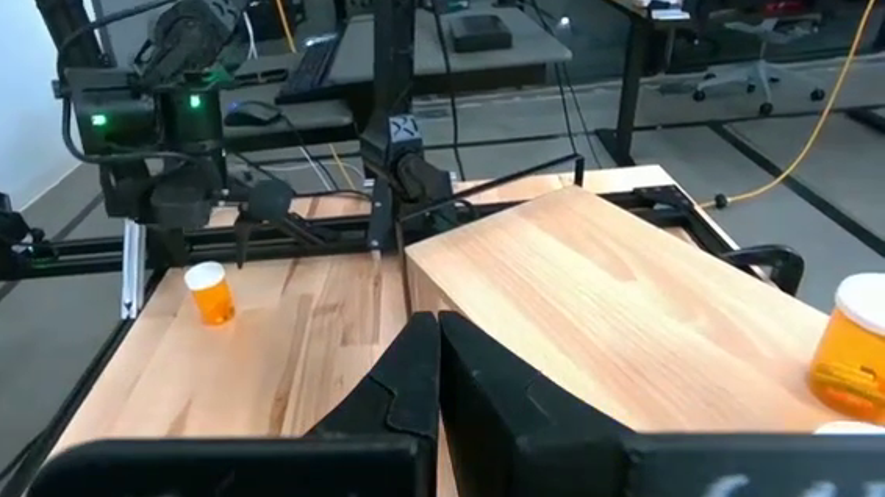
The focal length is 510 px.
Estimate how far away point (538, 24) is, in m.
1.12
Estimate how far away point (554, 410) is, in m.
0.06
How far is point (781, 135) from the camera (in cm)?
272.8
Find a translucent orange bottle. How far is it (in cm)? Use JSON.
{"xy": [848, 361], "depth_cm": 25.6}
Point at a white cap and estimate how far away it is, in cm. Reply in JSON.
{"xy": [862, 288], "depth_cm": 25.4}
